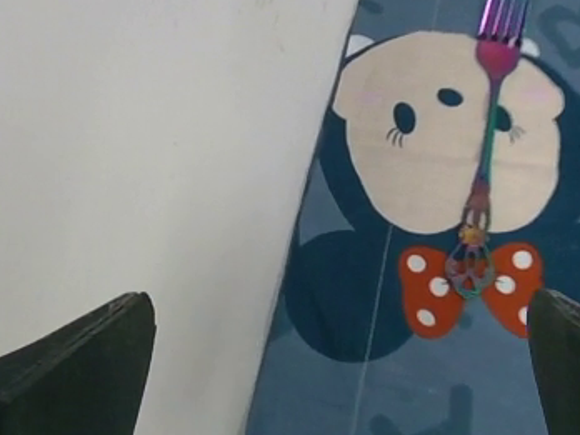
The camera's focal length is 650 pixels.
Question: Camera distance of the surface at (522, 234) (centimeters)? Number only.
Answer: 34

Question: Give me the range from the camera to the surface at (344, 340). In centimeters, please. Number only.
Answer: 32

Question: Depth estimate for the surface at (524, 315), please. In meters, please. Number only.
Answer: 0.32

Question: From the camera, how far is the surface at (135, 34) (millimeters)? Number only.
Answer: 392

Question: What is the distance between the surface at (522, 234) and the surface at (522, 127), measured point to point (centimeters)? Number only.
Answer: 6

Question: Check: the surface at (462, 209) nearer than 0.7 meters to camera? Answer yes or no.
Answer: Yes.

